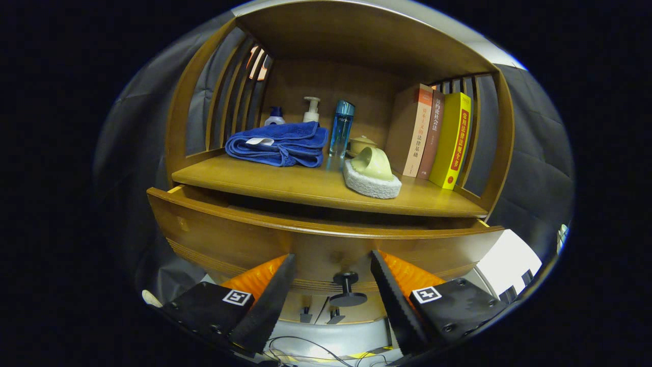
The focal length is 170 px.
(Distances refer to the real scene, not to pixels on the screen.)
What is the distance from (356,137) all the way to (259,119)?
319mm

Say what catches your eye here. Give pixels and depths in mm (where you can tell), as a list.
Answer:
- small lidded jar [360,144]
- folded blue towel [277,145]: 245 mm
- white pump bottle [311,109]: 436 mm
- blue bottle [341,127]: 438 mm
- countertop [285,186]: 193 mm

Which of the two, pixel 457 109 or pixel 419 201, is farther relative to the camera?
pixel 457 109

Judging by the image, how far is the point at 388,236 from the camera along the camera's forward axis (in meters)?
0.126

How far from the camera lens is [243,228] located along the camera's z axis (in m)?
0.119

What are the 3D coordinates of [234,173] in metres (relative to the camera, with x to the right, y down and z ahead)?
(-0.137, -0.027, 0.208)

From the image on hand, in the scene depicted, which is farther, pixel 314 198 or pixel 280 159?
pixel 280 159

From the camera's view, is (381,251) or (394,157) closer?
(381,251)

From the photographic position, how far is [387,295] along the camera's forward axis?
0.082m

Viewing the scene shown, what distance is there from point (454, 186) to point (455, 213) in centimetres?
16.7

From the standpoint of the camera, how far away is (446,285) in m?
0.062

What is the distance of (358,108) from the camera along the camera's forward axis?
461 mm

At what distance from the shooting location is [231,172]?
210 mm

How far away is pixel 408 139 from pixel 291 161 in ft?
0.930

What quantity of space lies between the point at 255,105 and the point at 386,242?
0.511 m

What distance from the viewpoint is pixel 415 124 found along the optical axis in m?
0.326

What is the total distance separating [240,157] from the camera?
27.2cm

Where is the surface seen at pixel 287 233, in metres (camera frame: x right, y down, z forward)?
(-0.033, 0.038, 0.121)
